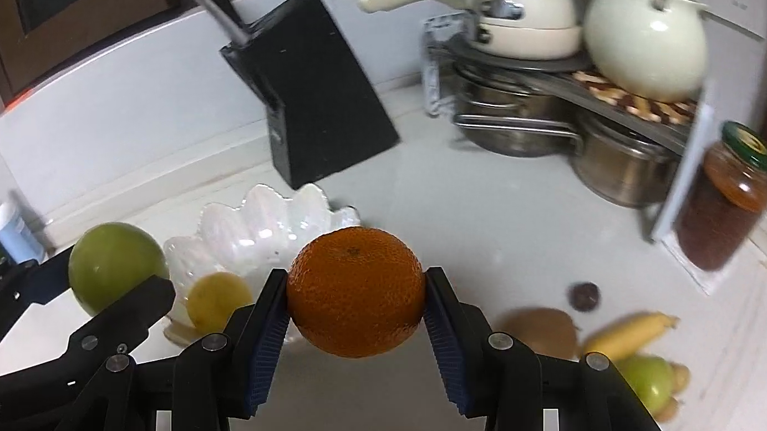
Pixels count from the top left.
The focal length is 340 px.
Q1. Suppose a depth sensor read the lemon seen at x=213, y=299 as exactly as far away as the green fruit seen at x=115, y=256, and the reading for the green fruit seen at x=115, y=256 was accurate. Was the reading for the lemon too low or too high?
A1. too low

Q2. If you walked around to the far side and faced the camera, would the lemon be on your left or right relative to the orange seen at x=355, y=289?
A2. right

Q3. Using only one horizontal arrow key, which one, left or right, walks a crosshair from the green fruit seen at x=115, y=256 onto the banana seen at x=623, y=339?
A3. right

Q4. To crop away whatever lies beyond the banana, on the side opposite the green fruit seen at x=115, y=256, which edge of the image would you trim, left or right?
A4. right

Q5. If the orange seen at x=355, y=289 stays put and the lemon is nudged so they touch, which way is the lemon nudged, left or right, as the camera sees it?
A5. right

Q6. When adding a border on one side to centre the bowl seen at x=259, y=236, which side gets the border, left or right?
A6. left

